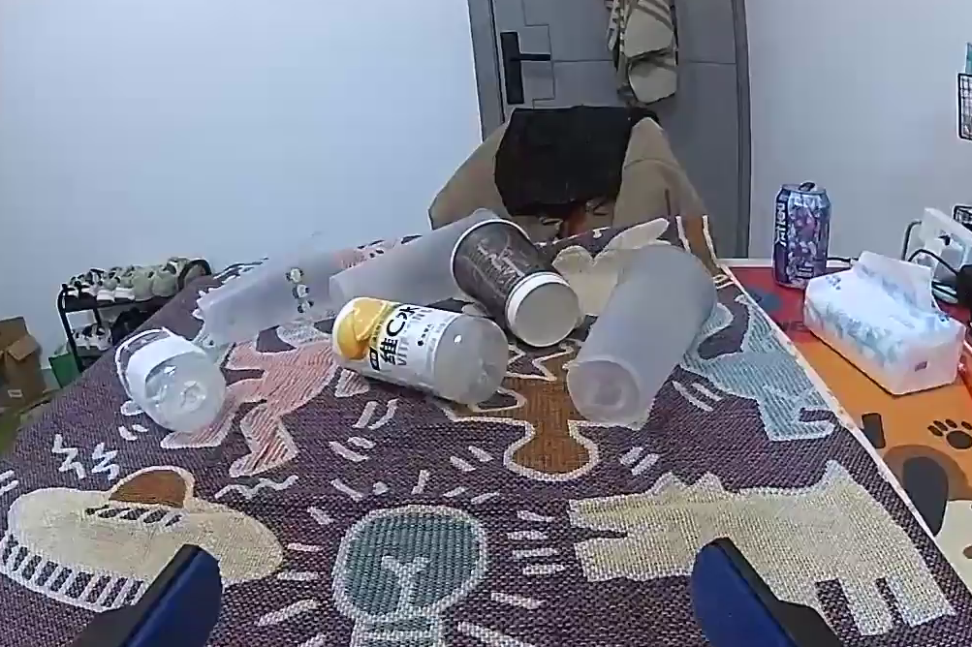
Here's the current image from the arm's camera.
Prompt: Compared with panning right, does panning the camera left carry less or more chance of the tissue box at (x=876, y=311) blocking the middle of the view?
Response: less

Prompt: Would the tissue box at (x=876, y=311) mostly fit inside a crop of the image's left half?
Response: no

